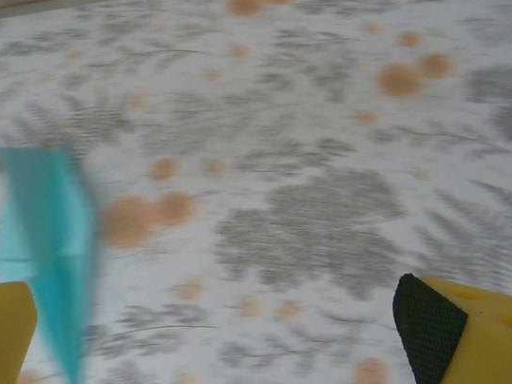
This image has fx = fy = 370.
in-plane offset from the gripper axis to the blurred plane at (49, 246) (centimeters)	left by 13, down by 12
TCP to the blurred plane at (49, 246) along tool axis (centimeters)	17
